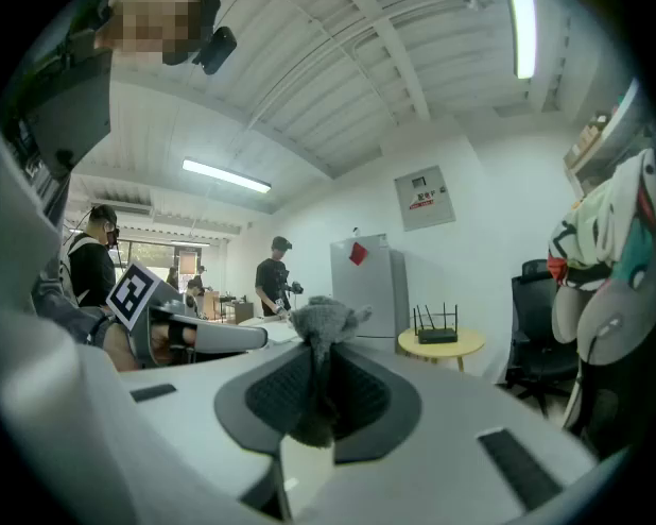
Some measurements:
For this photo, is point (x=191, y=204) or point (x=460, y=265) closer to the camera? Answer in a sentence.
Answer: Point (x=460, y=265) is closer.
For this photo, is point (x=448, y=185) or point (x=239, y=269) closer to the camera? Answer in a sentence.
Answer: Point (x=448, y=185) is closer.
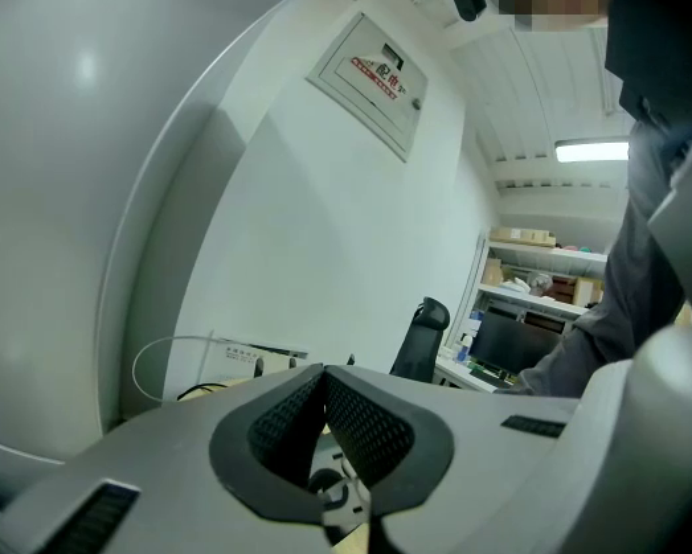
For this photo, is point (x=209, y=146) or point (x=401, y=247) closer to the camera? Answer in a sentence.
Answer: Point (x=209, y=146) is closer.
For this photo, is point (x=367, y=266) or point (x=215, y=247) closer to the camera? Answer in a sentence.
Answer: Point (x=215, y=247) is closer.
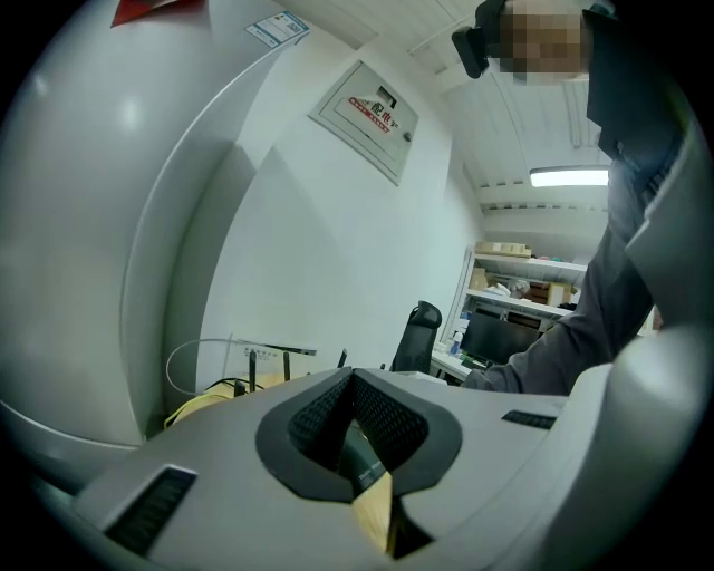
For this photo, is point (x=432, y=271) or point (x=258, y=203) closer to the camera? Answer in a sentence.
Answer: Point (x=258, y=203) is closer.
For this photo, is point (x=409, y=289) or point (x=347, y=211) closer to the camera? Answer in a sentence.
Answer: Point (x=347, y=211) is closer.
